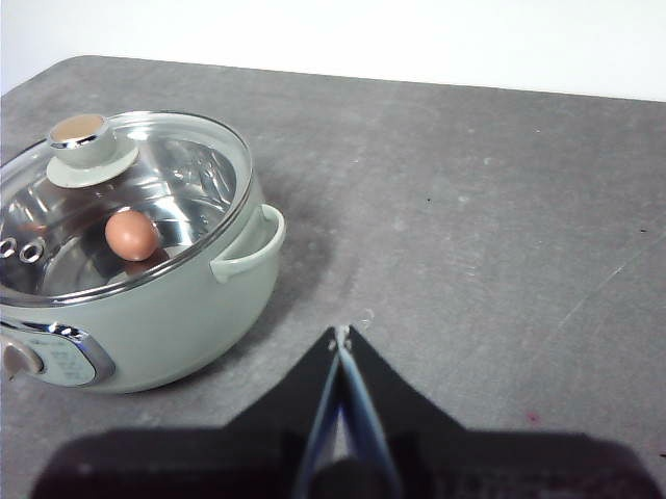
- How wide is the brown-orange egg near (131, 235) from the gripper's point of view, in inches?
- 1.9 in
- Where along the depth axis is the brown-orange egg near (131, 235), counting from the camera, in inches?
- 16.5 in
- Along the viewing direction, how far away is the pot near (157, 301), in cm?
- 32.5 cm
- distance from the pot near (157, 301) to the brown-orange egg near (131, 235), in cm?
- 12.1 cm
